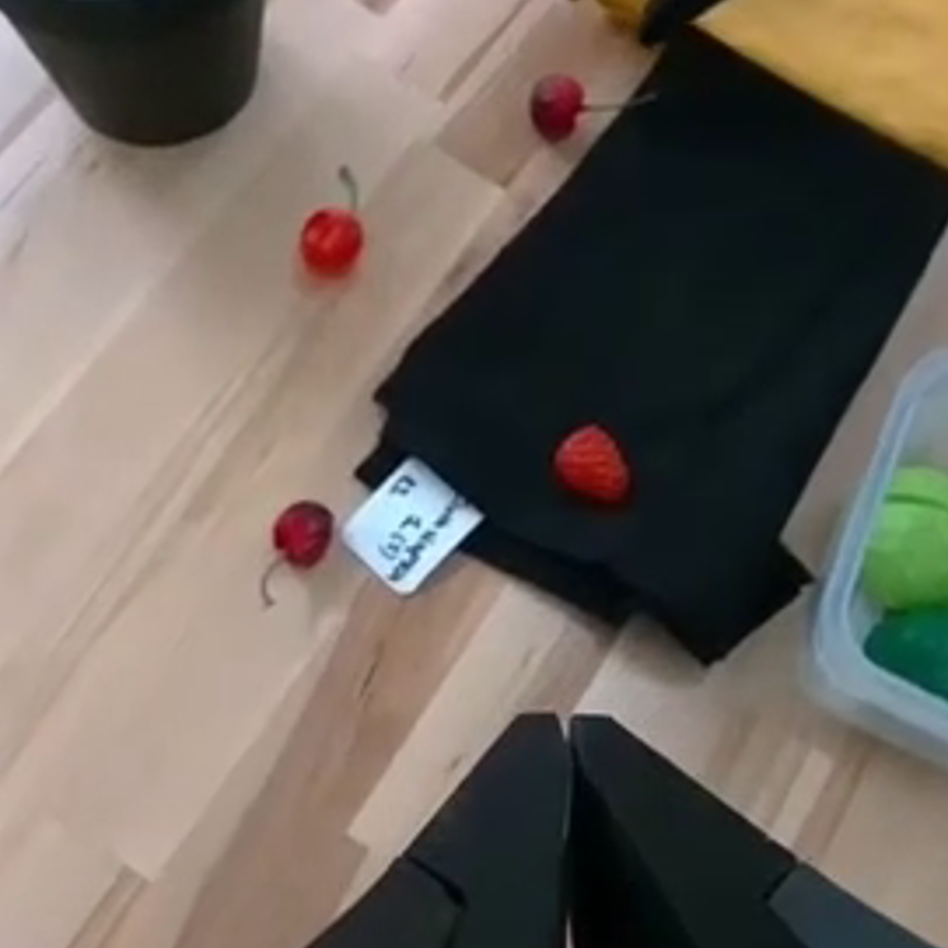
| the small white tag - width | 0.04 m |
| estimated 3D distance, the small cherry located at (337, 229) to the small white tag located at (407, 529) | 0.12 m |
